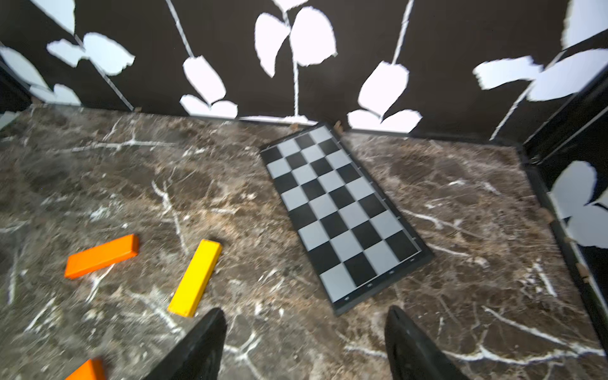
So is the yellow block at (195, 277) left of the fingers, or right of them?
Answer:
left
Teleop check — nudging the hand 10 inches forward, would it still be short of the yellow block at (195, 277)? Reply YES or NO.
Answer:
NO
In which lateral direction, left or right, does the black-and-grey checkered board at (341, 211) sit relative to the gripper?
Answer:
right
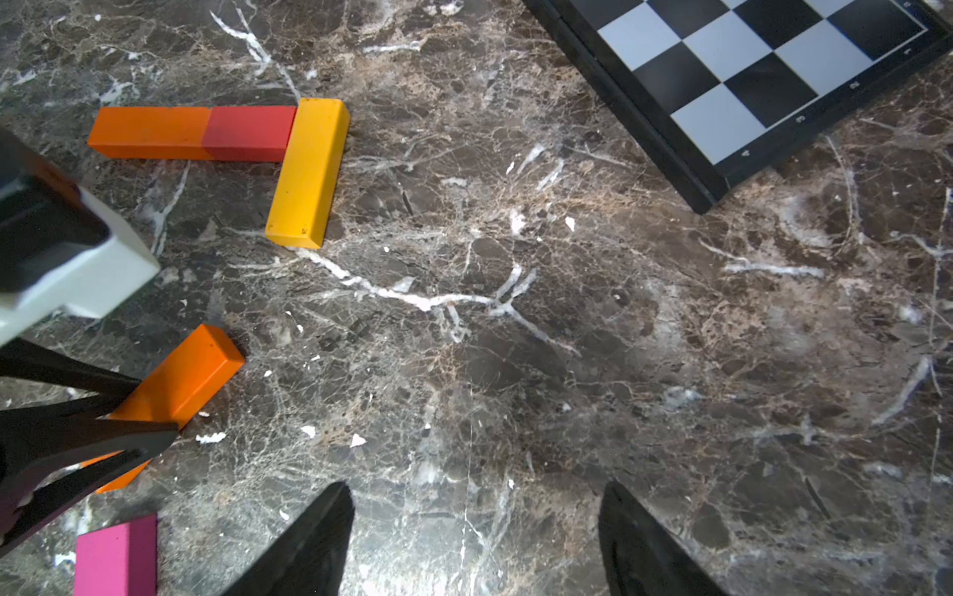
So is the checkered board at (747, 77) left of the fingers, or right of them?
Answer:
right
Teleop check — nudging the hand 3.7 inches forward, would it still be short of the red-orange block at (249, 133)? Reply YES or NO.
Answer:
YES
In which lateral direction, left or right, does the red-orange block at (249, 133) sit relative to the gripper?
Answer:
left
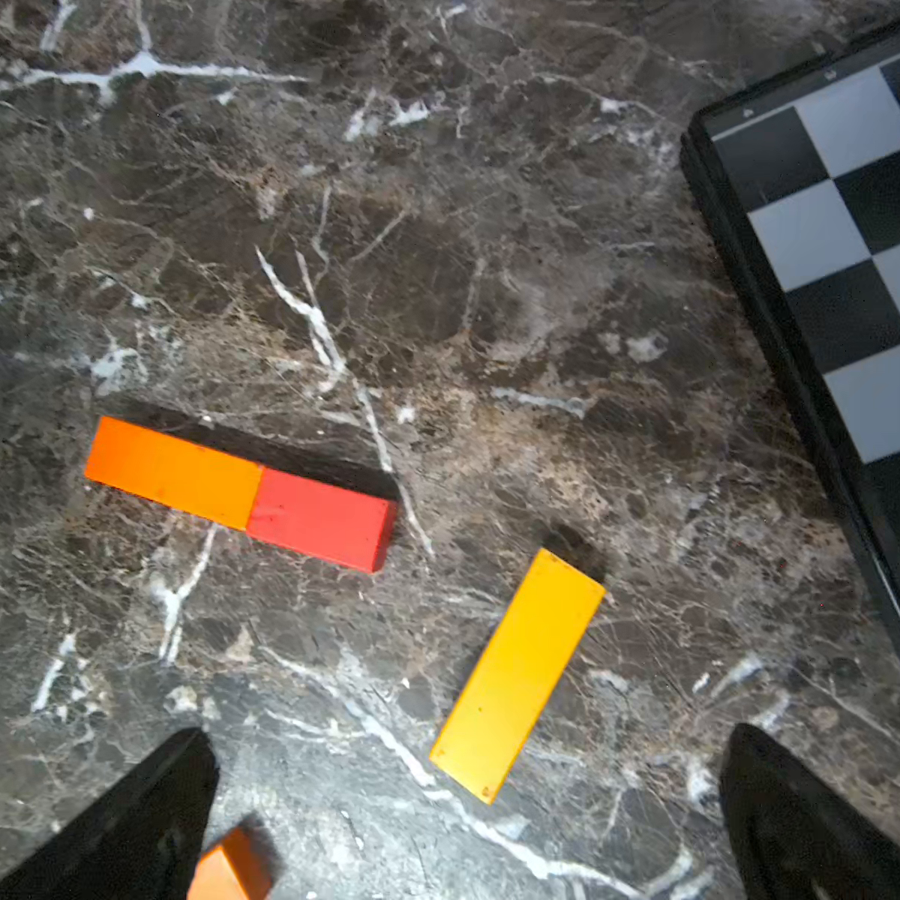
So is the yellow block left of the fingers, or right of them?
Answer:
right
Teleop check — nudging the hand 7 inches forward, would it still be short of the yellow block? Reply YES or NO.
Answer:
NO
